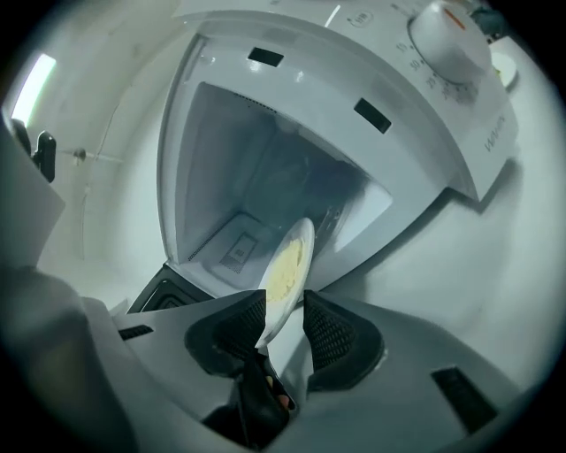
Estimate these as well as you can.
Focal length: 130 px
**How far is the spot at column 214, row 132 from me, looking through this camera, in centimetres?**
12

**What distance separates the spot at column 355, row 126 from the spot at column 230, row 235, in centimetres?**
35

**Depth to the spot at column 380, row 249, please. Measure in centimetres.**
12

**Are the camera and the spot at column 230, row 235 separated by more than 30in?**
no

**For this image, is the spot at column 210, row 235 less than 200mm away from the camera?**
no

